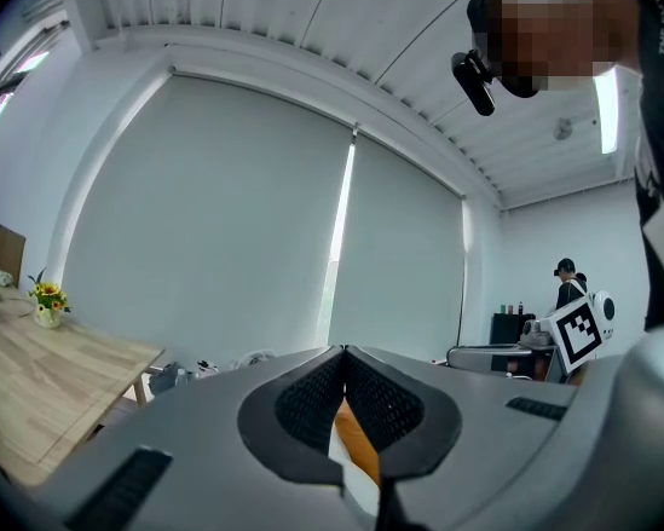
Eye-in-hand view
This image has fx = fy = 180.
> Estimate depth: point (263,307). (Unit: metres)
1.074 metres.
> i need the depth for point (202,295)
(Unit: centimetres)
I'd estimate 92.6 centimetres.
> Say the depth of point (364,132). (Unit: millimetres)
1431 millimetres, roughly.
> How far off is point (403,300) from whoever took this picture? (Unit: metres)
Depth: 1.468 metres.
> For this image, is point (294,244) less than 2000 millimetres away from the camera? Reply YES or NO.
YES
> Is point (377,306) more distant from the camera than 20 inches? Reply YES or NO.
YES
